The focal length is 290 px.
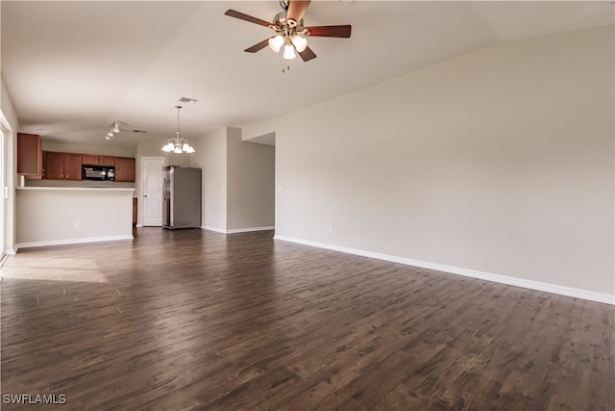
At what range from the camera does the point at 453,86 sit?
3.74 m

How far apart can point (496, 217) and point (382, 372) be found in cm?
260

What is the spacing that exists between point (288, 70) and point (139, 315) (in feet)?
10.8

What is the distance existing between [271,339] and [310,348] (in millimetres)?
297

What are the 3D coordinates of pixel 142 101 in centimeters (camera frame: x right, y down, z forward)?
(-290, -182, 515)

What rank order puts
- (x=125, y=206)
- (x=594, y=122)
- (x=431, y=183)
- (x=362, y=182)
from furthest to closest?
1. (x=125, y=206)
2. (x=362, y=182)
3. (x=431, y=183)
4. (x=594, y=122)

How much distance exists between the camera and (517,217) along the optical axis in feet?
10.7

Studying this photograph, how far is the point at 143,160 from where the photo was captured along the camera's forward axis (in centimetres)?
898

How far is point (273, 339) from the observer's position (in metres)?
2.03

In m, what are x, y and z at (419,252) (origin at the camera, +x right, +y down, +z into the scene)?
(1.56, 0.65, 4.07)

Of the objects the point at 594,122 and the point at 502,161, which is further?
the point at 502,161

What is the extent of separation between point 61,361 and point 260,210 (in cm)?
631

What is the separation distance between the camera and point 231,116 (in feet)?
20.8

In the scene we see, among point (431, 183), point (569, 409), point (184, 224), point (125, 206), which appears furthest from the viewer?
point (184, 224)

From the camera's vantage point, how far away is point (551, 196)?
3.06m

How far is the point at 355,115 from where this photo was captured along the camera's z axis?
4887mm

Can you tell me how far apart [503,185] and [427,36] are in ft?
6.09

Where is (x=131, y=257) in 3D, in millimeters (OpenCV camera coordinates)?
(-2726, 802, 4531)

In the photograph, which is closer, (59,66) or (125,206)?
(59,66)

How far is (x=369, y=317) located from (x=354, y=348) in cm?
53

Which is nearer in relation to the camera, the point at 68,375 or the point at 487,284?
the point at 68,375

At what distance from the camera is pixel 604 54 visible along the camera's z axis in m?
2.77

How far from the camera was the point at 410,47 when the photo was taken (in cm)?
337
